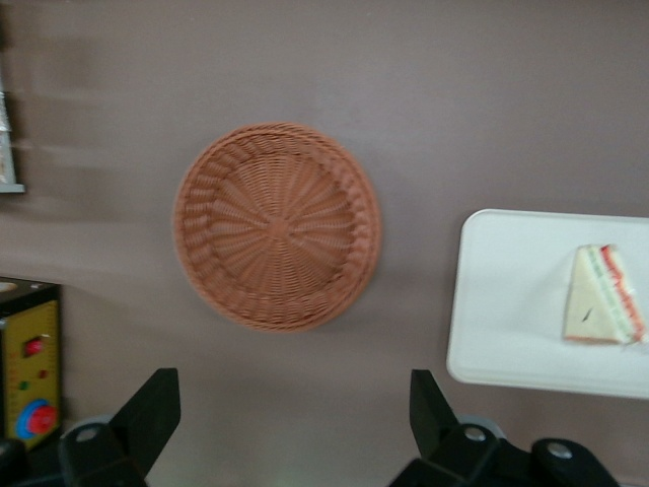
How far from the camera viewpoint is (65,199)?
626mm

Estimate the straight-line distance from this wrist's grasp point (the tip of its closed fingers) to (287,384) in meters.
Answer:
0.509

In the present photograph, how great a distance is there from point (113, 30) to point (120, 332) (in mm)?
469

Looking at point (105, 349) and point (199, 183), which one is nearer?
point (199, 183)

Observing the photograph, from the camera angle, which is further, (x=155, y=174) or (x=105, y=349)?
(x=105, y=349)

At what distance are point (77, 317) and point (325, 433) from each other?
1.503ft

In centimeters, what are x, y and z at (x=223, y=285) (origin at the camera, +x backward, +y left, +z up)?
(-59.6, 15.7, -5.6)

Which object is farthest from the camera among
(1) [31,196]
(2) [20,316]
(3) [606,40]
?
(1) [31,196]

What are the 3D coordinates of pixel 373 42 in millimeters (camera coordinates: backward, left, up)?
(-547, -65, 289)

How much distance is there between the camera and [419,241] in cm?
58.5

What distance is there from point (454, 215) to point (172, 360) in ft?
1.669

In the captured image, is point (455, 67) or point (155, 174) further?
point (155, 174)

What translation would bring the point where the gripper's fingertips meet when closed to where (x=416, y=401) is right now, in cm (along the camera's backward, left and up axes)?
(2.7, -4.3, -0.1)

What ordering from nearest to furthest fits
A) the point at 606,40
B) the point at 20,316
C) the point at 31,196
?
the point at 606,40 < the point at 20,316 < the point at 31,196

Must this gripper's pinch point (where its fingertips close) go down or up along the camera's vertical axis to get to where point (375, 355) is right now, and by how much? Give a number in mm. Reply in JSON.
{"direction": "down", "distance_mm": 116}

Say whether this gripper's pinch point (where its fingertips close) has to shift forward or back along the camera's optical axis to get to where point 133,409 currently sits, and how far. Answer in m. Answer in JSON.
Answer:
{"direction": "back", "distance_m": 0.046}

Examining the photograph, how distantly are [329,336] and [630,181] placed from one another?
19.10 inches

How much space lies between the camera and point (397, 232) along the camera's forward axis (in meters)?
0.585

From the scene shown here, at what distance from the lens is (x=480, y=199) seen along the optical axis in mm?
567

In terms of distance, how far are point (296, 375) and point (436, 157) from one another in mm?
402

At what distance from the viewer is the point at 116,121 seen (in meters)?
0.598

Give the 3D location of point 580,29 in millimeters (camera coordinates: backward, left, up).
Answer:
(-521, -337, 291)

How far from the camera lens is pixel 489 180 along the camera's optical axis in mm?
562

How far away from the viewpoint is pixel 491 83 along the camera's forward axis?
0.541 m

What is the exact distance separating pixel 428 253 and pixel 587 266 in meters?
0.224

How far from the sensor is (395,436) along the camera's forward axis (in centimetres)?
63.8

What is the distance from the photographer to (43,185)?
62.6 centimetres
